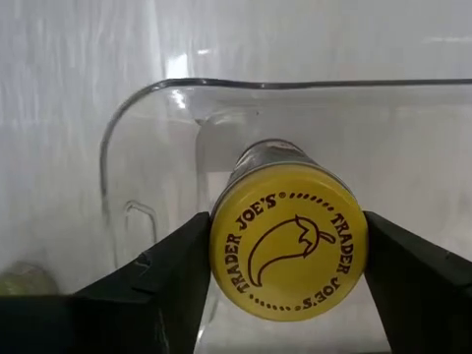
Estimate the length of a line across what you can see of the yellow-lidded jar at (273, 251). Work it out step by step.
True size ≈ 4.8 cm
Opposite edges: (234, 303), (333, 175)
Size in pixels = √((333 − 234)² + (303 − 175)²) = 162 px
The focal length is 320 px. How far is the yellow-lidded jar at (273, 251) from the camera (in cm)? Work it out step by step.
Distance = focal length × true size ÷ size in pixels = 320 × 4.8 ÷ 162 = 9.5 cm
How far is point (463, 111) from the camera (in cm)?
20.2
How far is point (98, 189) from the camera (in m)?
0.213
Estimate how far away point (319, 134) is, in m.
0.205
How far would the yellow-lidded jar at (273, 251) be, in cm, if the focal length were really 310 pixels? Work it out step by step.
Distance = focal length × true size ÷ size in pixels = 310 × 4.8 ÷ 162 = 9.2 cm
